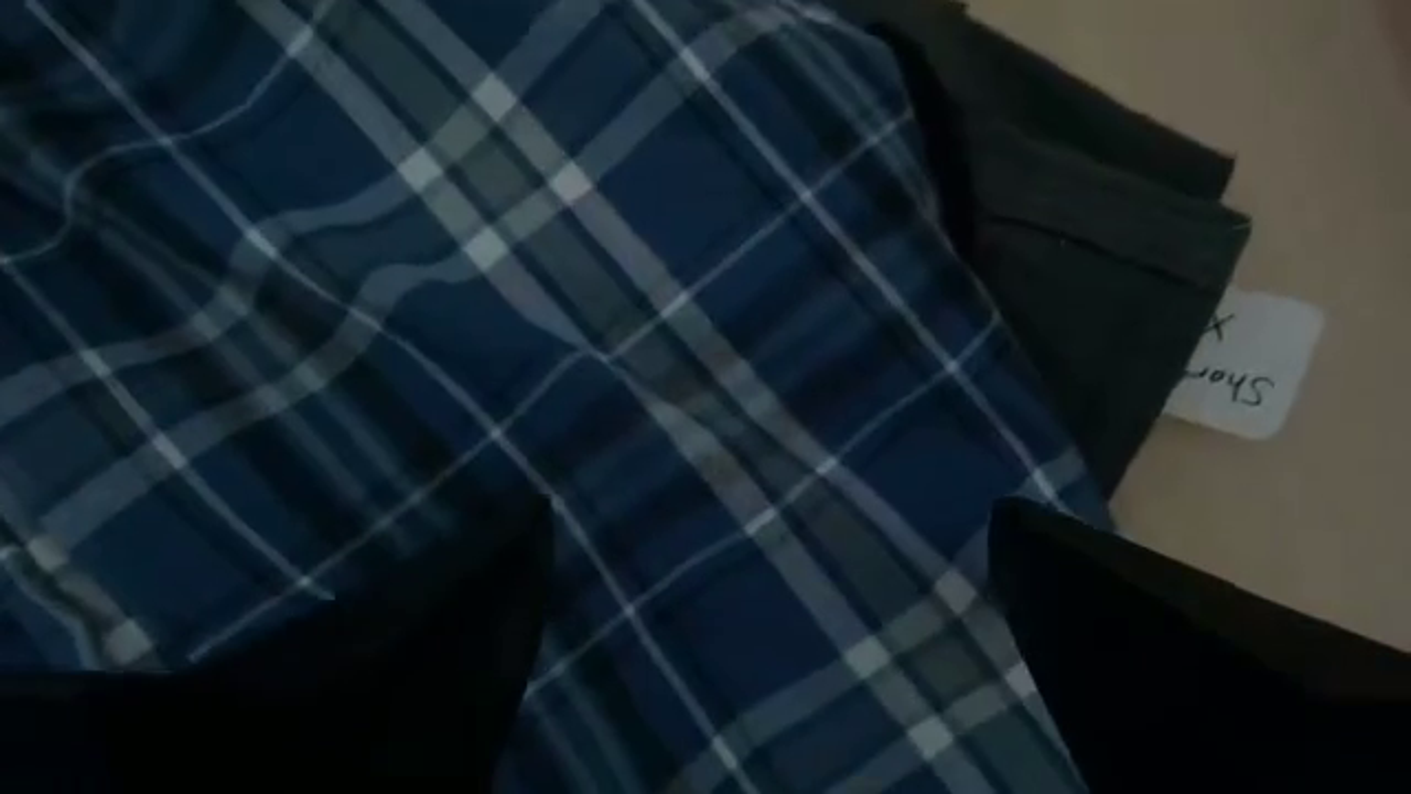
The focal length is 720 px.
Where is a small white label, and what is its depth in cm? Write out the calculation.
Location: (1246, 365)
Edge pixels: (1217, 428), (1283, 296)
Apparent size = sqrt((1283 - 1217)^2 + (428 - 296)^2) = 148 px
True size: about 3.8 cm
Depth = focal length * true size / apparent size = 720 * 3.8 / 148 = 18.5 cm
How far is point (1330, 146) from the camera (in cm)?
18.7
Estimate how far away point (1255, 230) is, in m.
0.190
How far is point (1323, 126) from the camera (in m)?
0.187
